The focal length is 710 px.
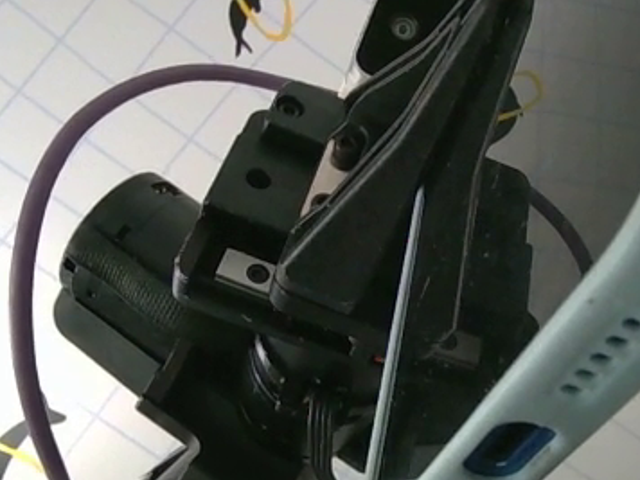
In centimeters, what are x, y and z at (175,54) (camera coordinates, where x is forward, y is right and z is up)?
(79.3, -15.3, 19.8)

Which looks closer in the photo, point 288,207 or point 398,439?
point 398,439

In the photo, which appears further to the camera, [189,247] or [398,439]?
[189,247]

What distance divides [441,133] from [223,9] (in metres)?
0.713

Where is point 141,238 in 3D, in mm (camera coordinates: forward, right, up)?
(261, -63, 0)

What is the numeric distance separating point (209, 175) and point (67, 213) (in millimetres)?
148

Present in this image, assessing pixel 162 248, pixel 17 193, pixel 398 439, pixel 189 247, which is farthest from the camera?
pixel 17 193

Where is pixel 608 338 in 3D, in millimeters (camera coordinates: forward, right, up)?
(51, 22, -8)

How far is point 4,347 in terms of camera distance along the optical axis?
73.7cm

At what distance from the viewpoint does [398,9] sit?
0.737 ft

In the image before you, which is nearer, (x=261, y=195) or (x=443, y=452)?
(x=443, y=452)

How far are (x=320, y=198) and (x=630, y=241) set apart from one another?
0.133 m

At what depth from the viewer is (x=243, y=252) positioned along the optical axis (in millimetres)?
191

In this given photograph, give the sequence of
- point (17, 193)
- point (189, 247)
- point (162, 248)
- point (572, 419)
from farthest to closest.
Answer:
point (17, 193), point (162, 248), point (189, 247), point (572, 419)

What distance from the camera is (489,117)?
0.132m

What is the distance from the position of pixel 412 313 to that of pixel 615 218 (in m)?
0.065

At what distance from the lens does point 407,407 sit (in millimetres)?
94

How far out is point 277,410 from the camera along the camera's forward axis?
0.780ft

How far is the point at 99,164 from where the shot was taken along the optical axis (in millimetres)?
772

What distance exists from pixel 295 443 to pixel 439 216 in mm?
141

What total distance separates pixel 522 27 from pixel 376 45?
0.337 ft

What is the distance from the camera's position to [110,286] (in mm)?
261

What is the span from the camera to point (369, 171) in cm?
15.0
